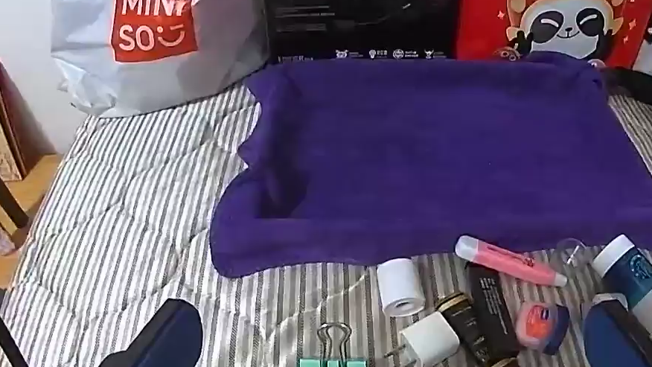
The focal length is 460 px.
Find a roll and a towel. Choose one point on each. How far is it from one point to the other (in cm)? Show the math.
Roll: at (400, 287), depth: about 29.3 cm
Towel: at (440, 162), depth: about 40.3 cm
Gap across the image: about 9.2 cm
Depth gap = 40.3 - 29.3 = 11.0 cm
Total distance = sqrt(gap across the image^2 + depth gap^2) = sqrt(9.2^2 + 11.0^2) = 14.3 cm
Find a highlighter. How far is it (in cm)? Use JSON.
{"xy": [510, 260], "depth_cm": 31.7}
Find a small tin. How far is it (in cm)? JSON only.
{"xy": [542, 317], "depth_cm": 28.5}
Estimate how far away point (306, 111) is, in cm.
43.5
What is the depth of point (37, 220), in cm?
34.0
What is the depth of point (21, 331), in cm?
26.1
